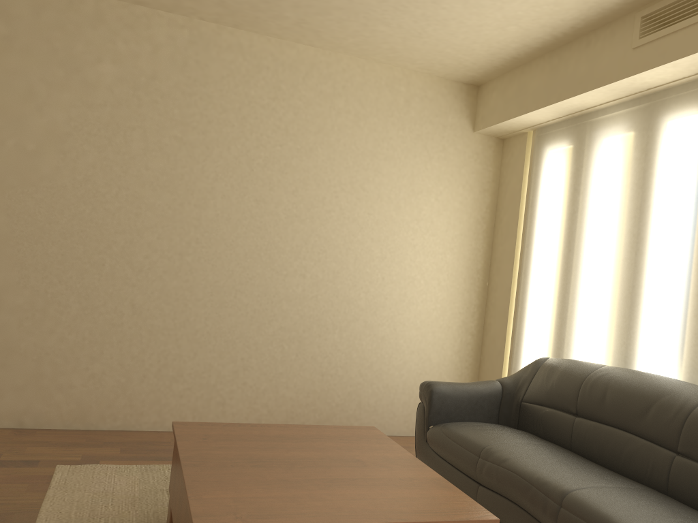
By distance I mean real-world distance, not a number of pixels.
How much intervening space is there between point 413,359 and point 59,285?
2.74m

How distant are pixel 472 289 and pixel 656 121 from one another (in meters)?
2.04

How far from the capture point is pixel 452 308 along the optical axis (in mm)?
5126

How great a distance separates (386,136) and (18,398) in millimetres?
3287

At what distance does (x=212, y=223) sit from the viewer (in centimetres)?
446

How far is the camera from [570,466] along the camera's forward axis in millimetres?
2915

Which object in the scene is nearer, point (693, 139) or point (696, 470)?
point (696, 470)

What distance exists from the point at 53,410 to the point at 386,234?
108 inches

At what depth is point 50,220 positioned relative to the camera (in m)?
4.10

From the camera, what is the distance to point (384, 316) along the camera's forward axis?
4924 millimetres

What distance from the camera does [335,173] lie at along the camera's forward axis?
4764 mm

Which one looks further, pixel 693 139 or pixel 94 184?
pixel 94 184

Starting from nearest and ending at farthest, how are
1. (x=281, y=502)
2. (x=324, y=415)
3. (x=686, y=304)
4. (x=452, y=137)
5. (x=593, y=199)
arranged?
(x=281, y=502), (x=686, y=304), (x=593, y=199), (x=324, y=415), (x=452, y=137)

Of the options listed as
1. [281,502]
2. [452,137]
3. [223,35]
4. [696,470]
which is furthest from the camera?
[452,137]

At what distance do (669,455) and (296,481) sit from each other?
1769 millimetres

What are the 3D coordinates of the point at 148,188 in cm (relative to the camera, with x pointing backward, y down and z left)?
(-431, -52, 143)

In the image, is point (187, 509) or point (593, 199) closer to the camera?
point (187, 509)

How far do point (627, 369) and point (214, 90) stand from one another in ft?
10.9

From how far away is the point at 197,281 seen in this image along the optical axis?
443 cm

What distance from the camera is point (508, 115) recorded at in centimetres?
469

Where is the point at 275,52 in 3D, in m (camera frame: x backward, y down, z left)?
(-4.59, -1.59, 0.56)

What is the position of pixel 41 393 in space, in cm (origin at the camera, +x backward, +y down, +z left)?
(-410, 90, 208)

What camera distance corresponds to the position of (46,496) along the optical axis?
3.01 metres
